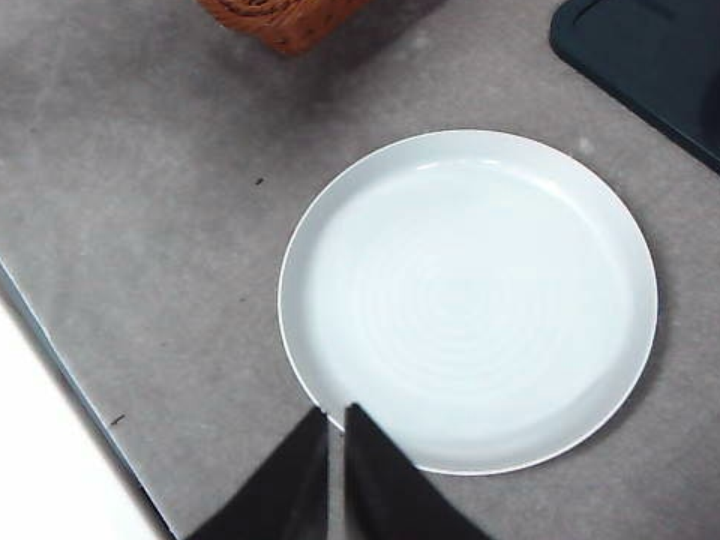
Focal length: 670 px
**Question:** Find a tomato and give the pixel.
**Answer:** I can't answer that: there isn't a tomato in the photo.

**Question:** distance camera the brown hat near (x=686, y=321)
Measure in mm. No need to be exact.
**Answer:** This photo doesn't show any brown hat.

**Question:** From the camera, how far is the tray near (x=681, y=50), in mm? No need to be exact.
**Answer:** About 395 mm.

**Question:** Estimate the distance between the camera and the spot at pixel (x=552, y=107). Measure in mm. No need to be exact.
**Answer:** About 398 mm.

